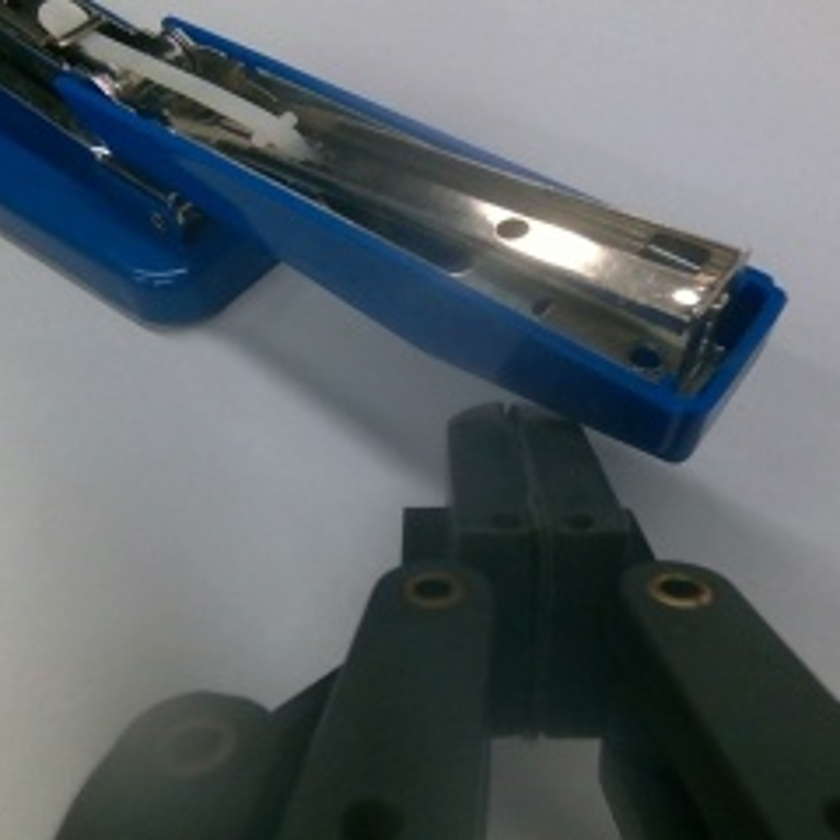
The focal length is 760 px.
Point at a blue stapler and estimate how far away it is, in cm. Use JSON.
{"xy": [159, 155], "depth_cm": 11.8}
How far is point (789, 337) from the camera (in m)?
0.135
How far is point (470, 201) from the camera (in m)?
0.100
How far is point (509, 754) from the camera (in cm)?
9.0
